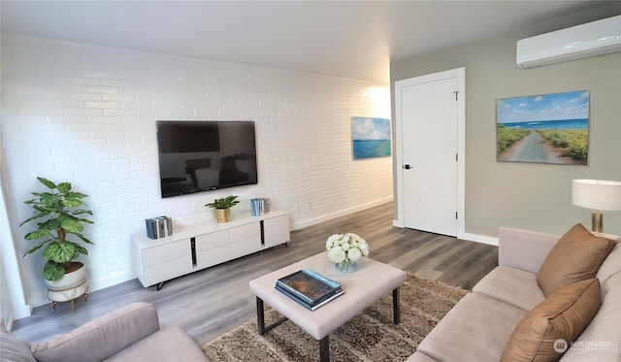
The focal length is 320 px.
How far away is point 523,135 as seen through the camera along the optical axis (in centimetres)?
342

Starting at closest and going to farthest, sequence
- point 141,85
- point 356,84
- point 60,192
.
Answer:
point 60,192 → point 141,85 → point 356,84

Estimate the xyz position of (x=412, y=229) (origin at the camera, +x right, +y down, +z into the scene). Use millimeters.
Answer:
(1488, 705, 4598)

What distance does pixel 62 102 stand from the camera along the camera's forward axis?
2.90 meters

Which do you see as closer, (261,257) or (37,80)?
(37,80)

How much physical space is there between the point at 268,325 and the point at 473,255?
2.44 m

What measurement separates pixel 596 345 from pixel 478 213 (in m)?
3.25

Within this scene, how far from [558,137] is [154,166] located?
4220 mm

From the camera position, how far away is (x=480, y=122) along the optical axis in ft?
12.3

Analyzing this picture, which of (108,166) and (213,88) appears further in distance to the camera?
(213,88)

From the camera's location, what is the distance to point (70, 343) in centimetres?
143

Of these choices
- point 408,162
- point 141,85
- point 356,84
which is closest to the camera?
point 141,85

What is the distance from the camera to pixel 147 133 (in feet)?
11.1

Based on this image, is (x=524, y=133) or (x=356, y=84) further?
(x=356, y=84)

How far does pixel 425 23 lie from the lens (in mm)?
2994

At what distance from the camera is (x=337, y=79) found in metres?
5.29

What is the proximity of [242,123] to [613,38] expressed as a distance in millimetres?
3736

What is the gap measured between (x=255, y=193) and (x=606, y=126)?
3850mm

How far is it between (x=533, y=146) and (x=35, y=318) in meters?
4.95

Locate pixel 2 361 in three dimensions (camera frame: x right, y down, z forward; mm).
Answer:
(-1037, 607, 1064)

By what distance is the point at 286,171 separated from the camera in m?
4.71

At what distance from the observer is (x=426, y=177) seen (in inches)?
172

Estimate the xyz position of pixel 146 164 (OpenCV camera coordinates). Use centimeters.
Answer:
(-177, -18, 340)
